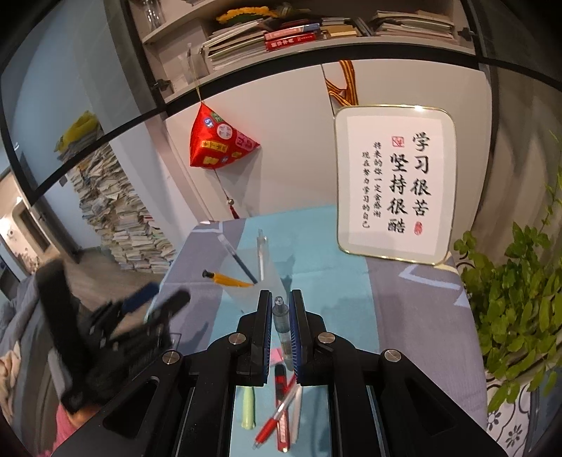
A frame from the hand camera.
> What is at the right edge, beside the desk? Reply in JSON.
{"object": "leafy green plant"}
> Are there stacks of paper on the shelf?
Yes, there are stacks of paper on the shelf.
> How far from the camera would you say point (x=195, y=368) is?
6.4 cm
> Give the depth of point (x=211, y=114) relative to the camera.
49.5 cm
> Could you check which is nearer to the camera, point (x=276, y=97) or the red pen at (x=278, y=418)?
the red pen at (x=278, y=418)
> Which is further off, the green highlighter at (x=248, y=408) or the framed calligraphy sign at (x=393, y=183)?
the framed calligraphy sign
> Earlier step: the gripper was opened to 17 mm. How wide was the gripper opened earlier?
It was opened to 17 mm.
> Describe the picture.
A gripper reaches over a blue and grey desk with pens and a white holder, with a framed Chinese calligraphy sign behind, a shelf of papers above and a green plant on the right.
